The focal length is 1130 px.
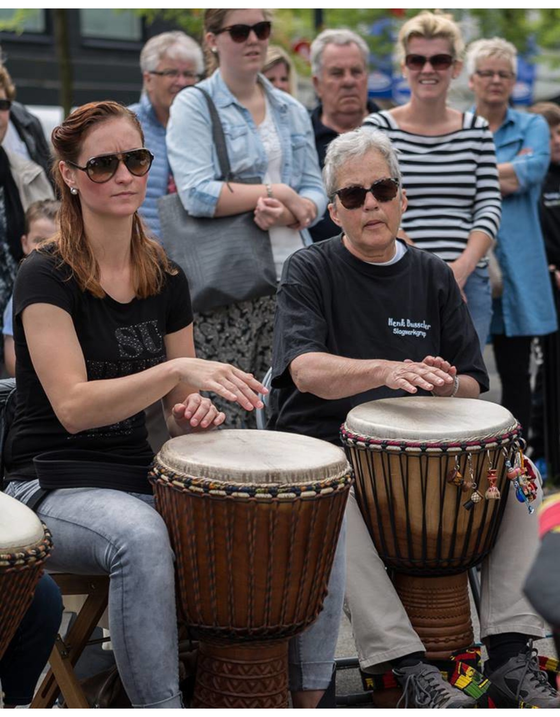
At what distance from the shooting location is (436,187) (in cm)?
475

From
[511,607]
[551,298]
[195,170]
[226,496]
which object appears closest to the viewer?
[226,496]

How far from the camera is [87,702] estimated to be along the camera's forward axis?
3.01 m

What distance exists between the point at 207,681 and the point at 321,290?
1.27 m

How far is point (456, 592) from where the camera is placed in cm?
336

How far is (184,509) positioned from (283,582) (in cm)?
31

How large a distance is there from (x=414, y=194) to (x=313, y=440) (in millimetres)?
2003

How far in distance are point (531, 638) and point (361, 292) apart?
1.16 meters

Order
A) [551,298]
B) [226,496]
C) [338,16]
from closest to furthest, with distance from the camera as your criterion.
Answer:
1. [226,496]
2. [551,298]
3. [338,16]

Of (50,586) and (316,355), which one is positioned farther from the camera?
(316,355)

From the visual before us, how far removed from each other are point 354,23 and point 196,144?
14033mm

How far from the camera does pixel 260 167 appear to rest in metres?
4.60

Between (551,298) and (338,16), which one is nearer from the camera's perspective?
(551,298)

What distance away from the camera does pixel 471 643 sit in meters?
3.41

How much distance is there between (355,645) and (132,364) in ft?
3.43

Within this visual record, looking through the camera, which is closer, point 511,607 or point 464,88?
point 511,607

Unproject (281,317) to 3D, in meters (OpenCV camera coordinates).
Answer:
(0.00, -0.13, 3.55)

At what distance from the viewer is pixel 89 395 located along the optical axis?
9.48 feet

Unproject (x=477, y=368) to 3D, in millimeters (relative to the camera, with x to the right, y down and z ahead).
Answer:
(634, 32, 3633)

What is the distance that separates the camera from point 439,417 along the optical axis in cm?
322

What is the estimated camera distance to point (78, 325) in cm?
307

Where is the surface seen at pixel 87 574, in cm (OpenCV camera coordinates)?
(-50, 56, 292)

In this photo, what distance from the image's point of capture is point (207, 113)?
4523mm
